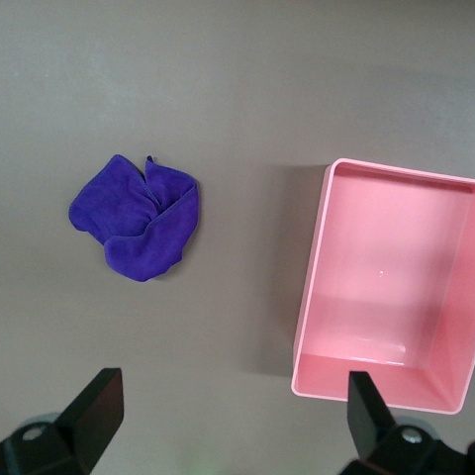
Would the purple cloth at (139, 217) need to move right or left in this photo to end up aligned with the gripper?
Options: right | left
right
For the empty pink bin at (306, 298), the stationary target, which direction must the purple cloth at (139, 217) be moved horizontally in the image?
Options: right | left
right
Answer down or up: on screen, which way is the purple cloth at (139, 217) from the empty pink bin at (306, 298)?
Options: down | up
up
